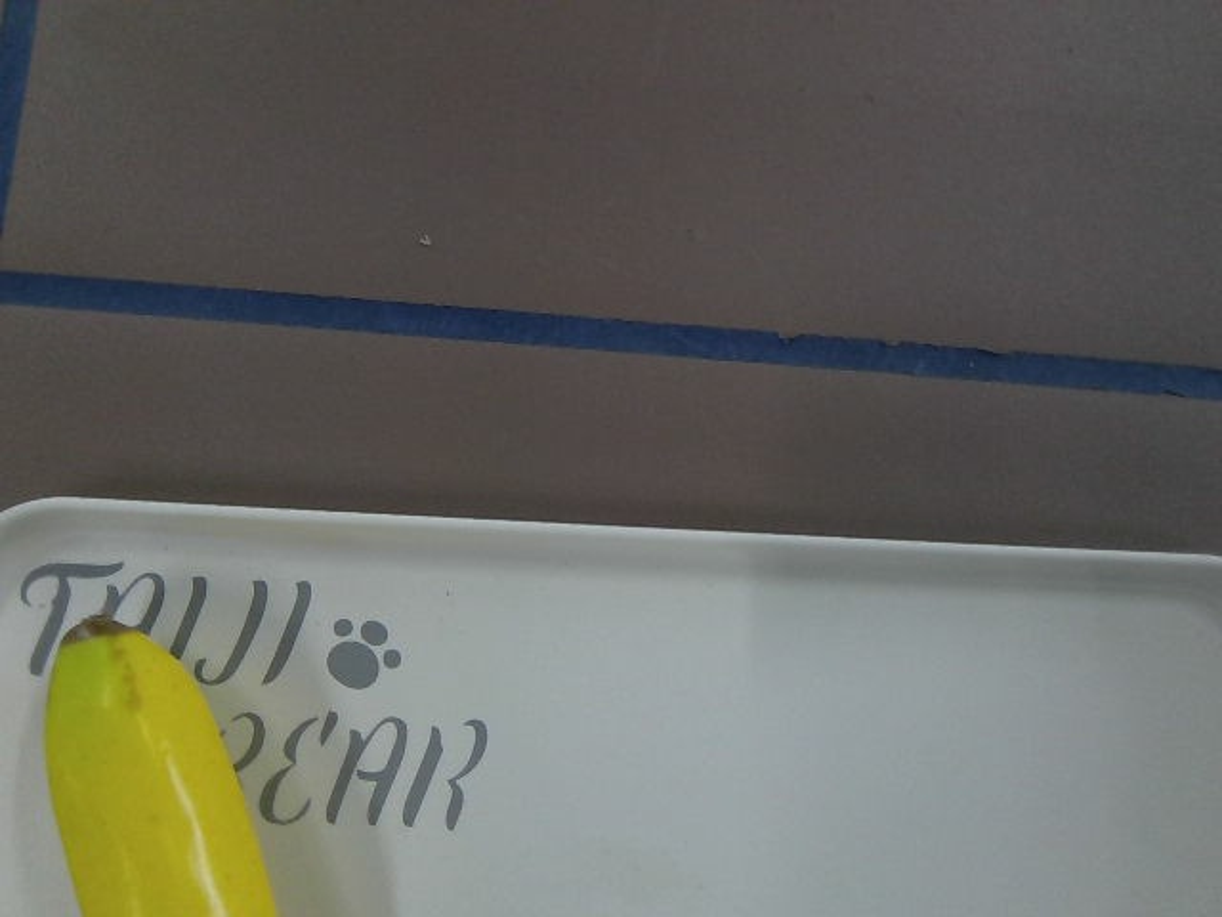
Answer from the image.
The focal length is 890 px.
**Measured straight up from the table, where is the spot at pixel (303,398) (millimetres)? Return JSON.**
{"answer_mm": 0}

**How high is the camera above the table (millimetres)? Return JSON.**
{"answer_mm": 255}

